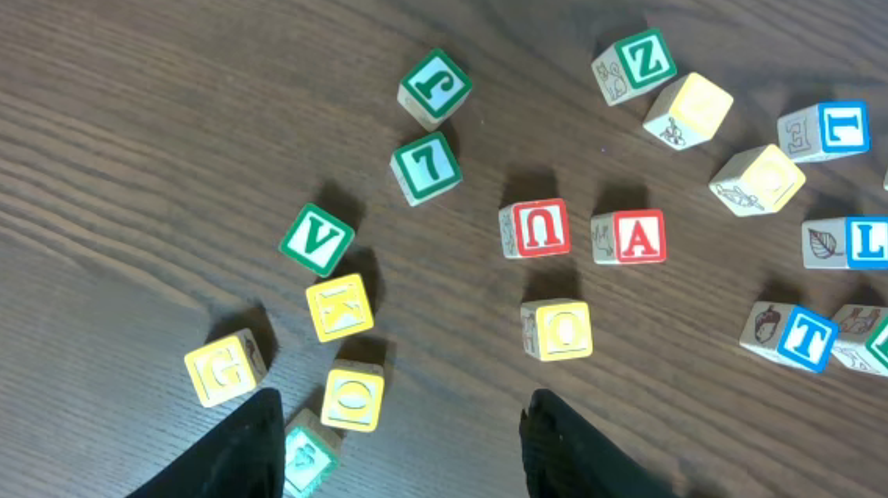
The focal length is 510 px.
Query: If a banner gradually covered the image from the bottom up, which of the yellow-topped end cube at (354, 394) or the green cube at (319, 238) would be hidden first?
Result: the yellow-topped end cube
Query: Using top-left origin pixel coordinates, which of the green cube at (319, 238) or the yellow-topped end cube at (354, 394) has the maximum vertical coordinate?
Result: the yellow-topped end cube
